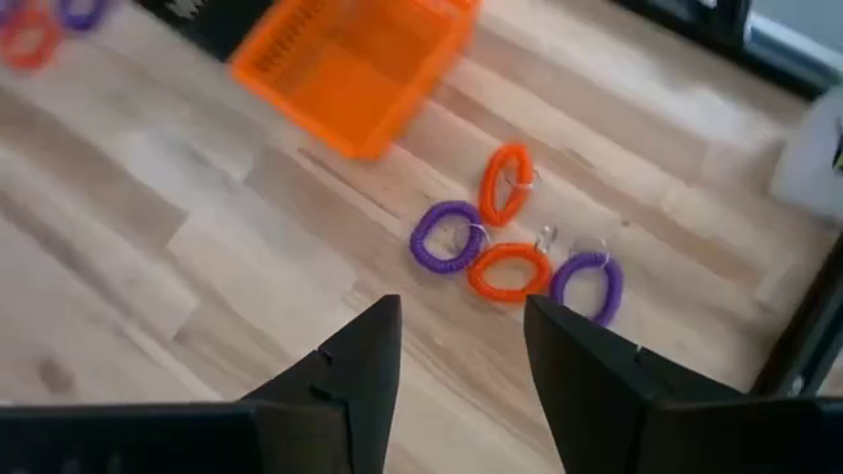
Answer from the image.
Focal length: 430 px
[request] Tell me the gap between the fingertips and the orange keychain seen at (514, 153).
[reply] about 22.5cm
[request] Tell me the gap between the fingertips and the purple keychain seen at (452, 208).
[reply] about 20.3cm
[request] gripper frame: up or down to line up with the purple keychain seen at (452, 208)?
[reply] down
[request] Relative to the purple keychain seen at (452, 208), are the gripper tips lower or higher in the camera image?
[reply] lower
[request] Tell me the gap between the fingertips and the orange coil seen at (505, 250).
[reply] about 19.7cm
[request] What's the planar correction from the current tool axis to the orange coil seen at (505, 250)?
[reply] right by 4.2cm / down by 5.8cm
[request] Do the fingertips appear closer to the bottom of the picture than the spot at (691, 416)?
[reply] no
